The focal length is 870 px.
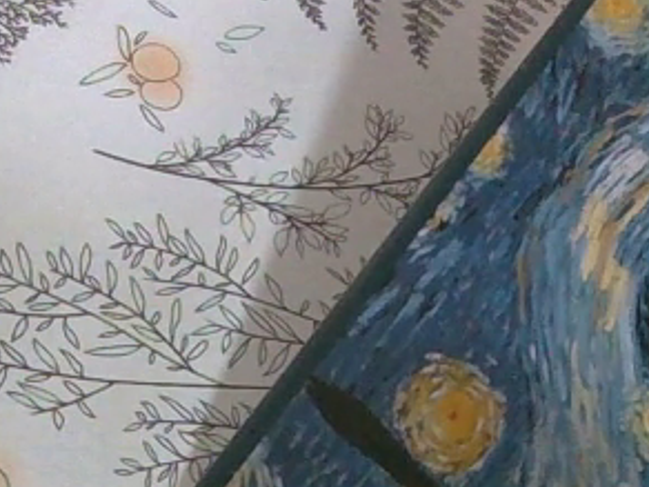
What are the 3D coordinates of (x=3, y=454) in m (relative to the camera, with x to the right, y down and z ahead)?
(-0.056, 0.037, 0.150)

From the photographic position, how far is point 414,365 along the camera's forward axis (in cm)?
10.0

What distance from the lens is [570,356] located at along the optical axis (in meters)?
0.106

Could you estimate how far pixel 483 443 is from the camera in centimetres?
9.8

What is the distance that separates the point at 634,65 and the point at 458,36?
0.320 ft

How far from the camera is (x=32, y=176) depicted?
17.4 centimetres

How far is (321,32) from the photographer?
20.8 centimetres

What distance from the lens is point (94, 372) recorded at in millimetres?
160

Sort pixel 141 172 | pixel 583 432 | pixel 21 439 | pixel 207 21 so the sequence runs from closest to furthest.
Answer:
1. pixel 583 432
2. pixel 21 439
3. pixel 141 172
4. pixel 207 21

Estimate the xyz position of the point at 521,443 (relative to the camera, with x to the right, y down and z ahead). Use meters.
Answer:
(0.023, 0.024, 0.099)

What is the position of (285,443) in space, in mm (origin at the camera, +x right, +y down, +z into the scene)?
(-4, 22, 93)

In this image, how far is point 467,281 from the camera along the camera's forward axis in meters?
0.106

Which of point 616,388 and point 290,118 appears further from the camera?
point 290,118

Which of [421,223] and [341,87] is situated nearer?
[421,223]

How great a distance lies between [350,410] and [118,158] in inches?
3.99

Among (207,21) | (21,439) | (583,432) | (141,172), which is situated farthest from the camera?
(207,21)

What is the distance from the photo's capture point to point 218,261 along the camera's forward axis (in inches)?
6.94

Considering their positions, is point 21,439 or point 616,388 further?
point 21,439

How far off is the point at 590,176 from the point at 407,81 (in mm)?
98

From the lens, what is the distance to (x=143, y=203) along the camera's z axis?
0.583 feet

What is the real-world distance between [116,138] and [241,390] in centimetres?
5.8

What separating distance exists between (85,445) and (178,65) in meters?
0.085
